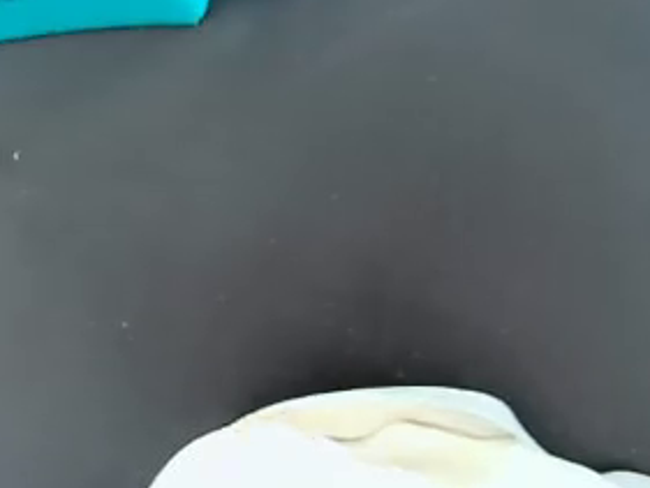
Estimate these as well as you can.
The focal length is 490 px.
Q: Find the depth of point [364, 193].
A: About 23.3cm
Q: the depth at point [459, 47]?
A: About 24.5cm
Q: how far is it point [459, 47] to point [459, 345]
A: About 15.2cm
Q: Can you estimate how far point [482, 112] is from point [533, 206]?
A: About 5.2cm
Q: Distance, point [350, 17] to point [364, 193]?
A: About 10.1cm
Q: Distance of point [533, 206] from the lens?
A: About 22.9cm
